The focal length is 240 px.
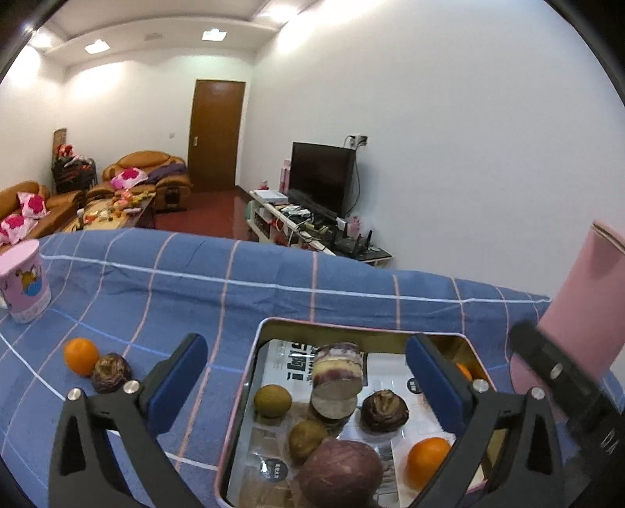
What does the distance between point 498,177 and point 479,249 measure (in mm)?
330

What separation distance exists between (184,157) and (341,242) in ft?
11.44

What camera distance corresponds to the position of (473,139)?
29.95 inches

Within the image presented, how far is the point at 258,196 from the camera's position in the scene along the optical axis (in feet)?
6.66

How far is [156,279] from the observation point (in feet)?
0.74

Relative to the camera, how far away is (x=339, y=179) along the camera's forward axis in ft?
4.70

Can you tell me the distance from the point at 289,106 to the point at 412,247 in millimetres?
2049

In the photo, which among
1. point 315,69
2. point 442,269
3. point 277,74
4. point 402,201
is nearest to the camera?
point 442,269

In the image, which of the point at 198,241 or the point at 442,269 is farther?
the point at 442,269

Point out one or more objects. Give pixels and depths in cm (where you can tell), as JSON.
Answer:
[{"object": "open metal box", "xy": [273, 324], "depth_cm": 19.2}, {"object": "pink cartoon cup", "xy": [23, 287]}, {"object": "blue checked desk cloth", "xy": [273, 281], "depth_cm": 23.8}, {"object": "large purple fruit", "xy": [340, 472]}, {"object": "orange", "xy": [427, 460]}, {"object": "dark ridged fruit", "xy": [384, 410], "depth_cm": 14.6}]

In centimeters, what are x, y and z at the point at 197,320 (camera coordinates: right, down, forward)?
(-10.9, 5.3, 21.8)

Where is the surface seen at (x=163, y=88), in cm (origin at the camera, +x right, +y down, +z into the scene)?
(-231.6, -290.9, 253.2)

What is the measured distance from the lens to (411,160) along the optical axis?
3.608 feet

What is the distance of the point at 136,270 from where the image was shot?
0.751ft

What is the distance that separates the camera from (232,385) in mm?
175

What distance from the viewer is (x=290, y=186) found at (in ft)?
6.52

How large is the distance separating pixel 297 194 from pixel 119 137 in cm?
334.9

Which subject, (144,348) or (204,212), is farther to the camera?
(204,212)
